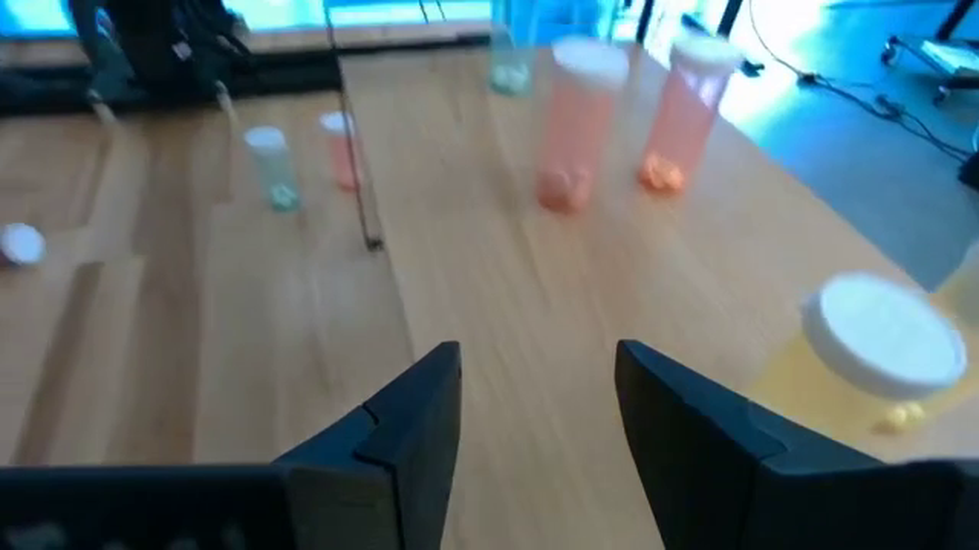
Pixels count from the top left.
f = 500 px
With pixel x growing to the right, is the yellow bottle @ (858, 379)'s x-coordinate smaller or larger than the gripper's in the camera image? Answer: Larger.
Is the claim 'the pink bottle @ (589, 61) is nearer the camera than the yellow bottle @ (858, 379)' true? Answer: No.
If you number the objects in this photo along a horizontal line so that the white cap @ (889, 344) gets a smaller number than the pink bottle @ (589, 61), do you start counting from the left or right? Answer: Right.
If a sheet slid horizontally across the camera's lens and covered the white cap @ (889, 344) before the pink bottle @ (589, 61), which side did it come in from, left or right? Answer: Right.
